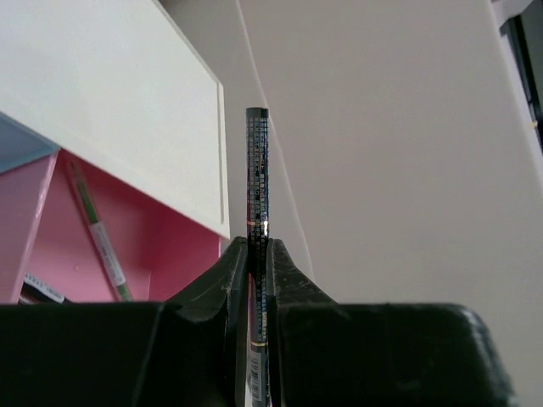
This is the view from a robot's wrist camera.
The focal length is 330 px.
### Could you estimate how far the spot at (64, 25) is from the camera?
Estimated at 164 millimeters.

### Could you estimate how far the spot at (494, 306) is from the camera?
Estimated at 518 millimeters.

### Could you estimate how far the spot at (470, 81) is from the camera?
Estimated at 484 millimeters.

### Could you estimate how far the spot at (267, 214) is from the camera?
Estimated at 140 millimeters.

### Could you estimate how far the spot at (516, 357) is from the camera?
Estimated at 519 millimeters.

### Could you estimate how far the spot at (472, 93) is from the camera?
Estimated at 486 millimeters.

